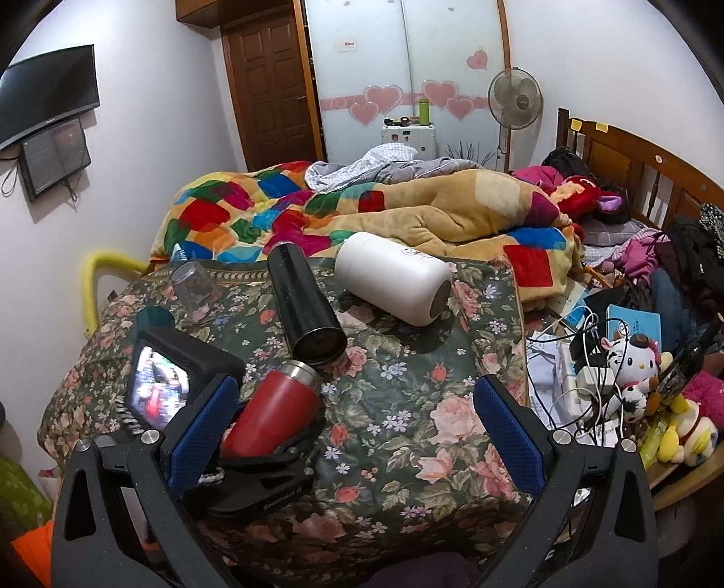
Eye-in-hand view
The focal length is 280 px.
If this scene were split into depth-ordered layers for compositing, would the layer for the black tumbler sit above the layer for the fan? yes
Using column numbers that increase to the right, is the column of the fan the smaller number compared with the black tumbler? no
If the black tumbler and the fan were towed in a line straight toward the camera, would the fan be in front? no
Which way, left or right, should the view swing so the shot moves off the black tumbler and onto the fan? right
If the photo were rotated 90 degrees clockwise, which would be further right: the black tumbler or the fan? the fan
